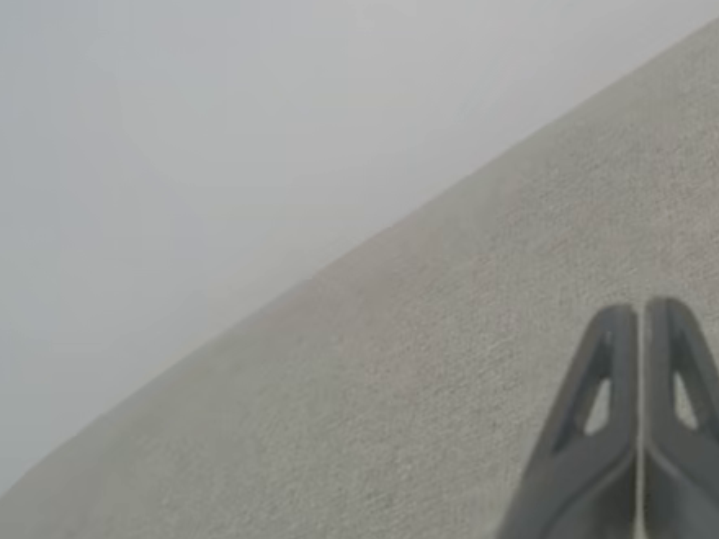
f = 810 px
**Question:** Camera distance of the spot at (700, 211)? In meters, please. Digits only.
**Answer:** 0.266

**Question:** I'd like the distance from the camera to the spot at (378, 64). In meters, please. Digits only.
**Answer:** 0.634

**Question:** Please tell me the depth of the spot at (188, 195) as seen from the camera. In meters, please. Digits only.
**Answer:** 0.738

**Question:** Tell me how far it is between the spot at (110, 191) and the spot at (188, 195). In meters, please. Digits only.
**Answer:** 0.062

